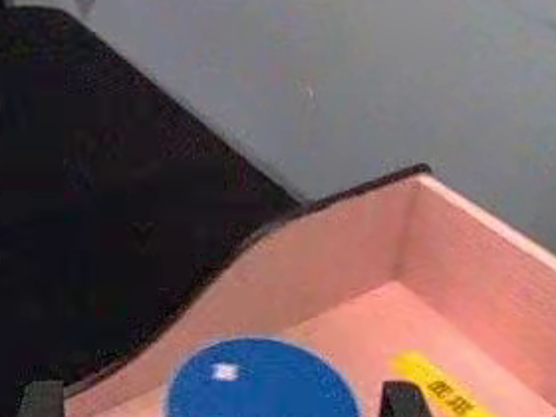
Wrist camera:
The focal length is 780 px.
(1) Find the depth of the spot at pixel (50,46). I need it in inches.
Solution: Roughly 28.2 inches
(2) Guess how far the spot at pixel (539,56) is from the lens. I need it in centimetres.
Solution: Roughly 36.3 centimetres
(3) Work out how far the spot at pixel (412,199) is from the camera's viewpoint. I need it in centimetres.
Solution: Roughly 32.4 centimetres
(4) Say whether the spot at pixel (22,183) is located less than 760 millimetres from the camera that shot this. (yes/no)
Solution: Yes
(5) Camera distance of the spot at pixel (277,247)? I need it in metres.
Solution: Roughly 0.287 metres
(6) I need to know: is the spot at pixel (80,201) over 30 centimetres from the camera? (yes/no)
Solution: Yes
